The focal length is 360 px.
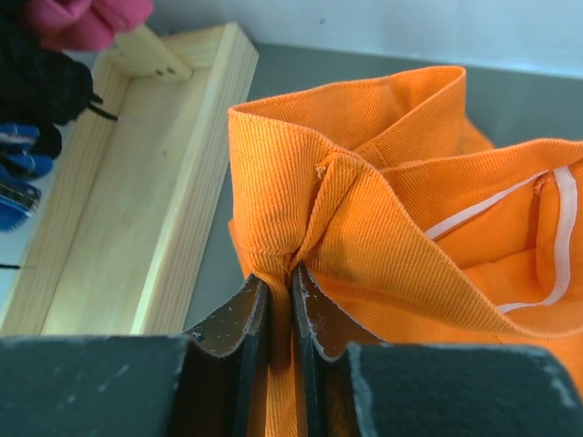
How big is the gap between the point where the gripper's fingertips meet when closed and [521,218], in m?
0.16

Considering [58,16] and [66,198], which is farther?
[66,198]

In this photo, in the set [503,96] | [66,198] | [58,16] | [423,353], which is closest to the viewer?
[423,353]

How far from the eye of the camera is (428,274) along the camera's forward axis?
0.415 ft

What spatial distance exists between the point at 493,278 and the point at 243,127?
198 mm

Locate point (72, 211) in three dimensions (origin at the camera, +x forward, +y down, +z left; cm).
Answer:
(46.9, -1.3, 29.0)

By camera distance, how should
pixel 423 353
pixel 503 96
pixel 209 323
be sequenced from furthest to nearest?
pixel 503 96 → pixel 209 323 → pixel 423 353

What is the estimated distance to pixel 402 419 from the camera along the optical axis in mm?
30

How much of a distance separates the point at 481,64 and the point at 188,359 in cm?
34.8

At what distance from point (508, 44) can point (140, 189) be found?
0.41m

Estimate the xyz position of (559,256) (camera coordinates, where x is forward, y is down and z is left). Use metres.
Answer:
(0.208, 0.021, -0.159)

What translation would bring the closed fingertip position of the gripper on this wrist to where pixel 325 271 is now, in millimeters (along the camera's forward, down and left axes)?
(-11, -1, -17)

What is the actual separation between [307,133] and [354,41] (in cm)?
29.6

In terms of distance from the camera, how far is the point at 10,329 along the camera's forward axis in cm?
41.9

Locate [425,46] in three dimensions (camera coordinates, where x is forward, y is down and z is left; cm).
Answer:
(31.4, -15.5, -11.9)

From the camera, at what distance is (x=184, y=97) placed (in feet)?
1.48

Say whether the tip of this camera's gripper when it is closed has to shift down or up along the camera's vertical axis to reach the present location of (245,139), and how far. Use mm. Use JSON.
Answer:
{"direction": "up", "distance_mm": 45}

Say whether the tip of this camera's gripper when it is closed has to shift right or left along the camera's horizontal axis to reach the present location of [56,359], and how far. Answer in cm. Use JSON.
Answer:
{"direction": "left", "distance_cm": 1.8}

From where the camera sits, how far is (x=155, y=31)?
506 mm

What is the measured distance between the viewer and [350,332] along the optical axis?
7.9 centimetres

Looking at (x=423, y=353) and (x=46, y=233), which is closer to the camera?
(x=423, y=353)

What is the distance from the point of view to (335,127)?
0.505ft

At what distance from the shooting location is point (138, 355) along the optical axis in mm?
33

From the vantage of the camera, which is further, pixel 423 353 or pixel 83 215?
pixel 83 215

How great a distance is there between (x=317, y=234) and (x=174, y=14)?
445mm

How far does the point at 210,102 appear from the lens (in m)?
0.36

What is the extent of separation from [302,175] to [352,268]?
0.149 feet
